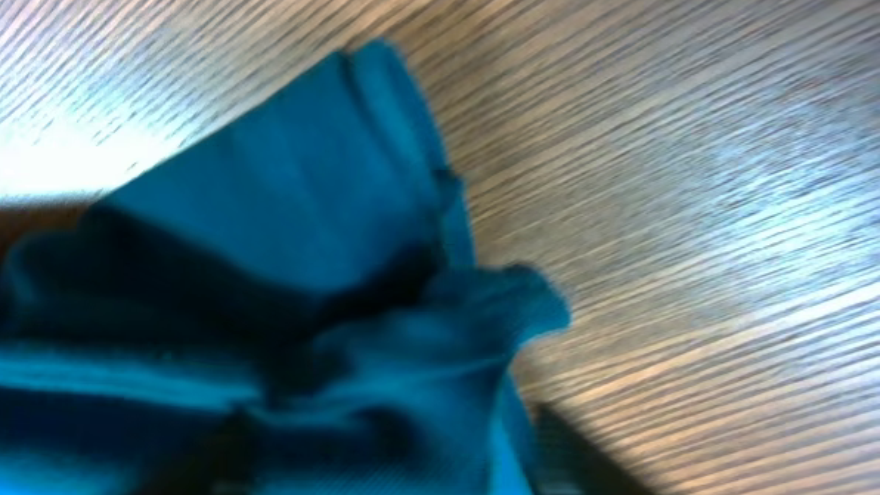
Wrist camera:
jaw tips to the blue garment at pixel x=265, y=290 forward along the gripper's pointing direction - 6.1 cm.
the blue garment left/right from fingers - Left by 4.4 cm.
